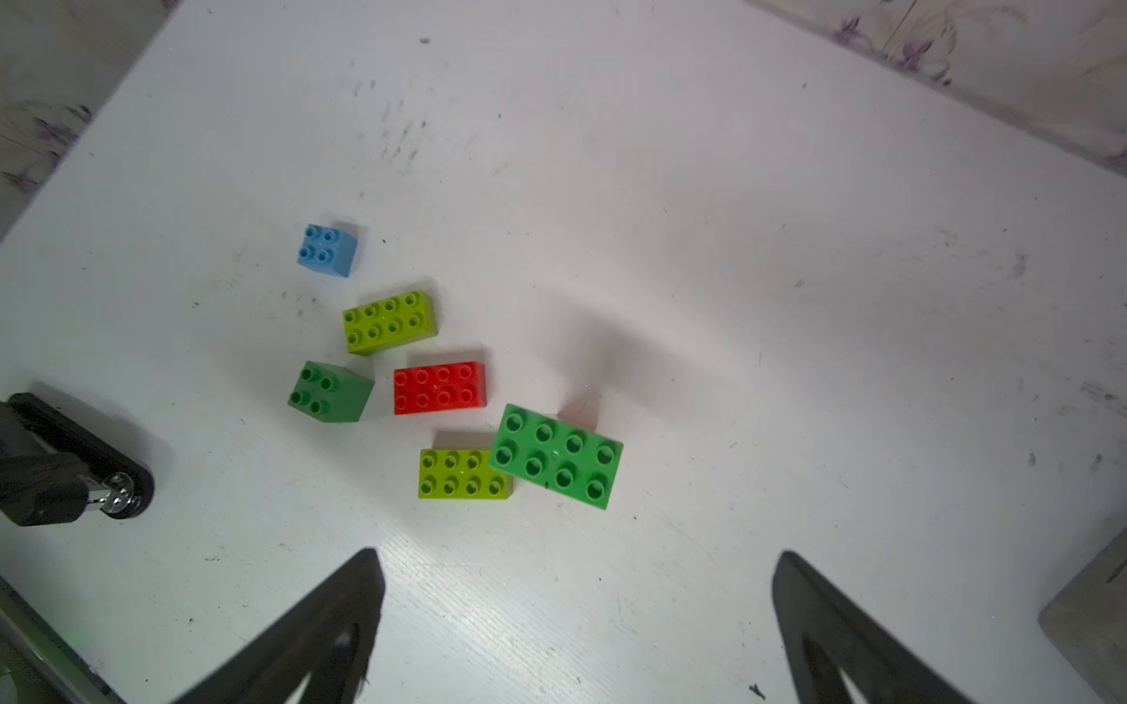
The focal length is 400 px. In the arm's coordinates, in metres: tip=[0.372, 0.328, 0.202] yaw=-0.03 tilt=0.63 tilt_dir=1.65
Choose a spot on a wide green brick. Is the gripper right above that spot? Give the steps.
Wide green brick: at (565, 458)
Going straight down, the gripper lands at: (586, 495)
Gap right in the image ≈ -0.011 m
Gap up in the image ≈ 0.017 m
Image right, in the arm's axes = (cos(yaw), sin(yaw)) = (cos(-0.03), sin(-0.03)) = (1.000, -0.030)
Image up, in the arm's axes = (-sin(yaw), cos(yaw)) = (0.030, 1.000)
Move = gap right × image right + gap up × image up = -0.011 × (1.000, -0.030) + 0.017 × (0.030, 1.000) = (-0.010, 0.017) m
Goal = tip + move = (0.372, 0.328) + (-0.010, 0.017) = (0.362, 0.345) m
Length of the move = √((-0.010)² + 0.017²) = 0.01972 m
Lined up (within 0.02 m)? 0.01972 < 0.02, so yes
